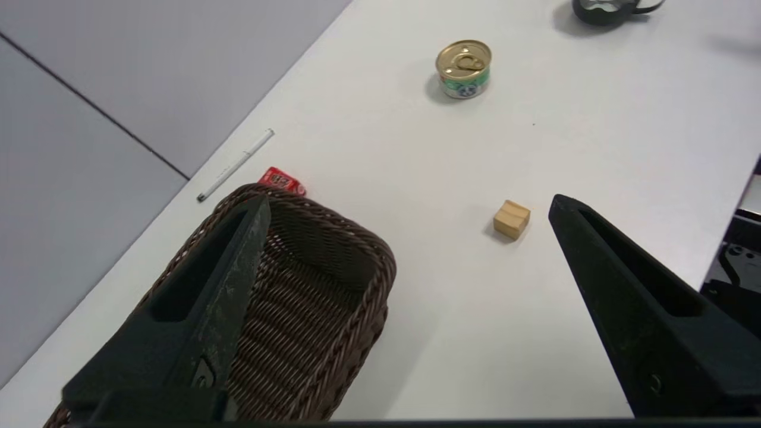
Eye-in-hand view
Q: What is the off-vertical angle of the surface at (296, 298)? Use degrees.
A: 89
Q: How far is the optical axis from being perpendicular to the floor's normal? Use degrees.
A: 59
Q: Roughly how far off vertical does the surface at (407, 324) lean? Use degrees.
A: 90
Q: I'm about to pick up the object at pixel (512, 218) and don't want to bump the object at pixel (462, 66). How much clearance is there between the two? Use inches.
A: 6.1
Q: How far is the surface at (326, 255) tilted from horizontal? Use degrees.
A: 73
